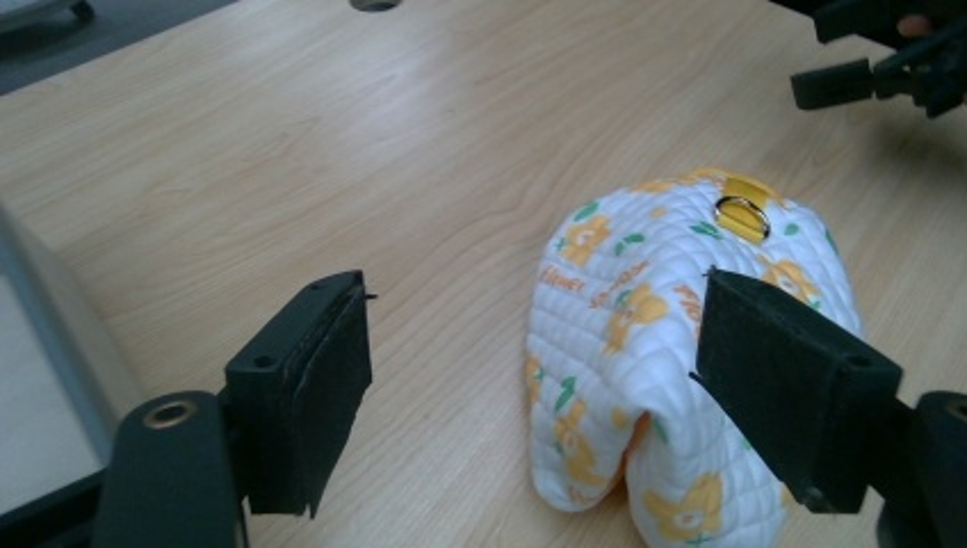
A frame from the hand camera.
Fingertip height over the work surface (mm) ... 130
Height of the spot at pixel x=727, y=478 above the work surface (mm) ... 55
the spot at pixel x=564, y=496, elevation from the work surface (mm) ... 22
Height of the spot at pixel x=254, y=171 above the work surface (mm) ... 0
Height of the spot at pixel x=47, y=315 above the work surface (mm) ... 83
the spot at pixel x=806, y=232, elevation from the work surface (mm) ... 58
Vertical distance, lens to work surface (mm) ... 227
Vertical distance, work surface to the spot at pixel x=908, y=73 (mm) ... 71
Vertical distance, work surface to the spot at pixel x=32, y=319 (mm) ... 83
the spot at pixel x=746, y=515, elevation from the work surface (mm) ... 46
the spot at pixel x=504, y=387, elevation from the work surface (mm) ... 0
